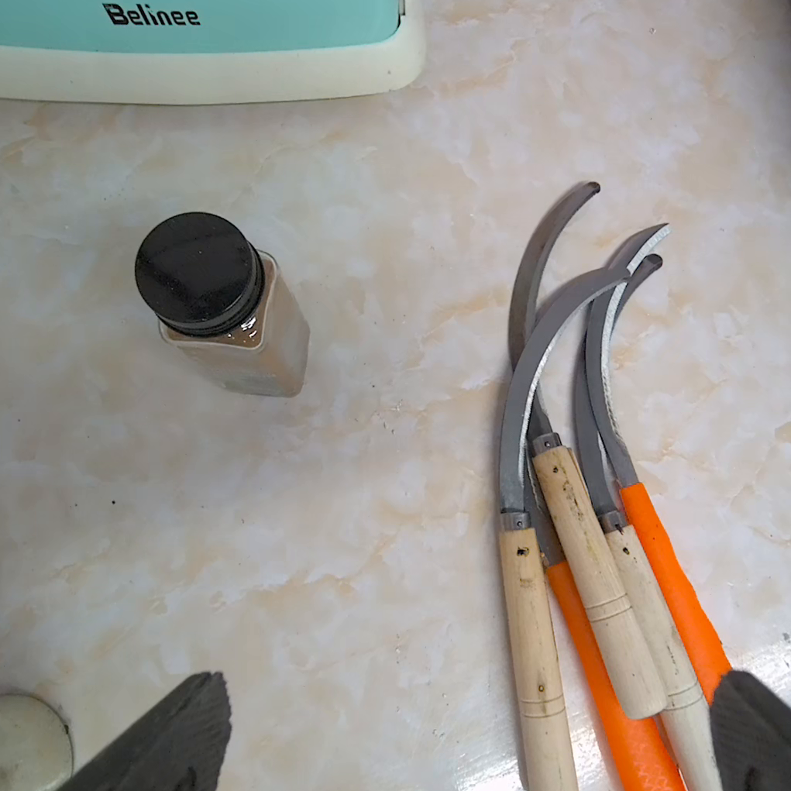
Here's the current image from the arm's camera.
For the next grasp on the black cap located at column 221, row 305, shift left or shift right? The answer is left.
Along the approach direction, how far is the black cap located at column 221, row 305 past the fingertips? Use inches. About 4.8 inches, forward only.
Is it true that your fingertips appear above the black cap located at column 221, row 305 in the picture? No.
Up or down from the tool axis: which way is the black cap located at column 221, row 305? It's up in the gripper's frame.
